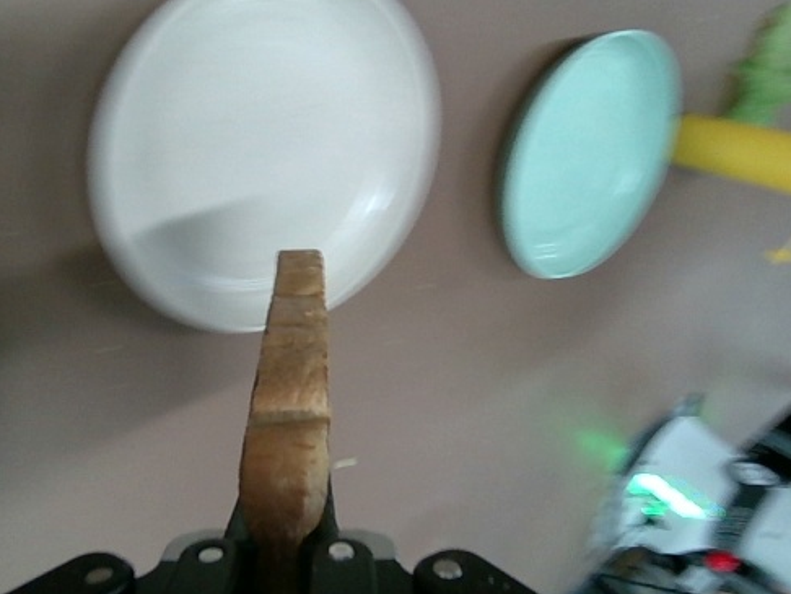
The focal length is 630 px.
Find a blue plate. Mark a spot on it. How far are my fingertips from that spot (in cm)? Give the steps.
Where the fingertips would meet: at (288, 504), depth ≈ 16.4 cm
Blue plate: at (591, 148), depth ≈ 53.2 cm
Forward = object depth - fingertip depth = 53.2 - 16.4 = 36.8 cm
Right of the fingertips ≈ 23.4 cm
Down from the fingertips ≈ -16.1 cm
Distance = sqrt(forward^2 + right^2 + down^2) = sqrt(36.8^2 + 23.4^2 + (-16.1)^2) = 46.5 cm
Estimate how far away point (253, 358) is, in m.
0.411
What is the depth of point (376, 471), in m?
0.539
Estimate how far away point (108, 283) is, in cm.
33.3
